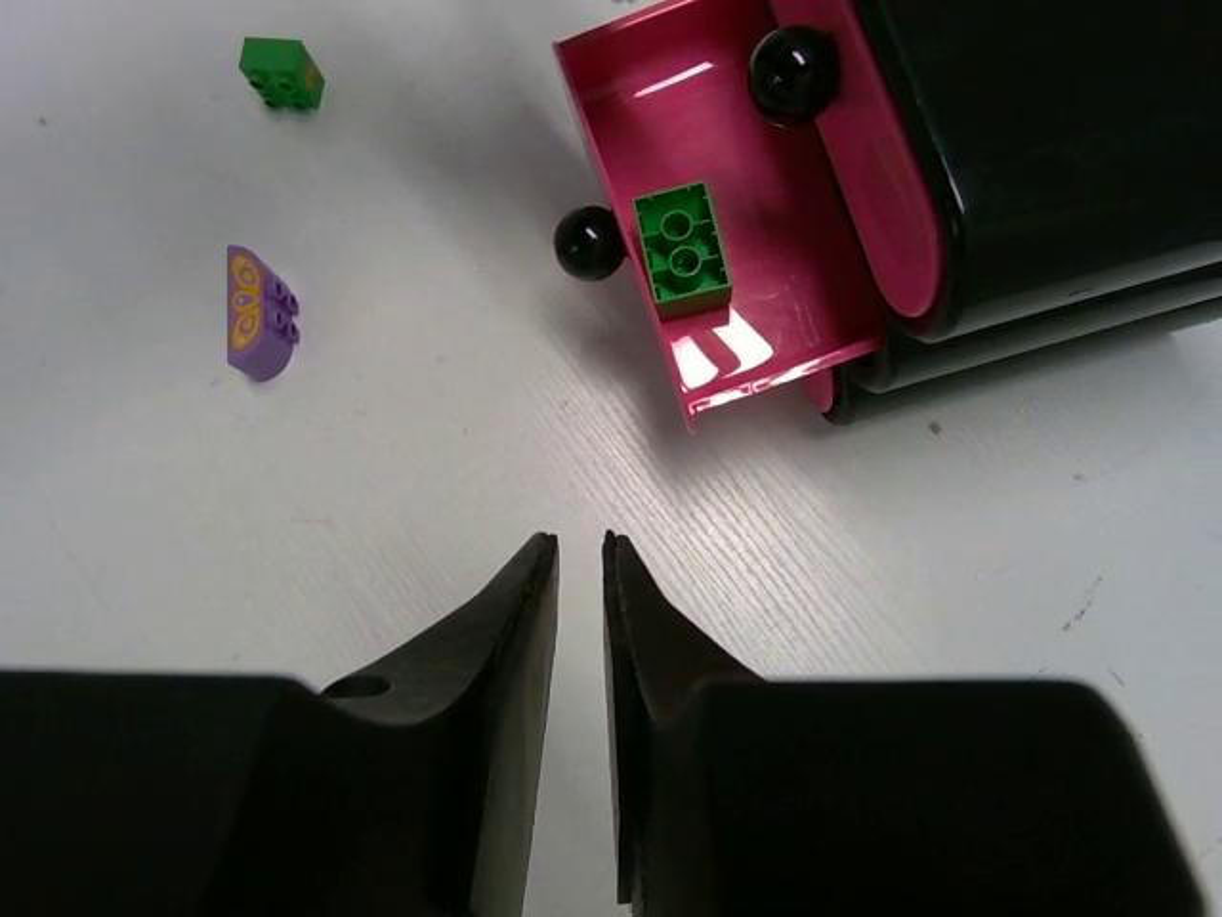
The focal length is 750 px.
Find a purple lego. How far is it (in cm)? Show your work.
Position in the image: (260, 310)
Edges: (263, 264), (263, 379)
Apparent size = 379 - 264 = 115 px
Actual size ~ 5.8 cm
Depth = focal length * actual size / apparent size = 750 * 5.8 / 115 = 37.8 cm
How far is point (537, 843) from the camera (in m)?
0.348
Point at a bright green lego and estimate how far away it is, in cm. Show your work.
Position in the image: (277, 65)
Edges: (241, 71), (321, 76)
Apparent size = sqrt((321 - 241)**2 + (76 - 71)**2) = 80 px
Actual size ~ 4.1 cm
Depth = focal length * actual size / apparent size = 750 * 4.1 / 80 = 38.4 cm
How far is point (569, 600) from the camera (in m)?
0.368
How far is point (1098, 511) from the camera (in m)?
0.364
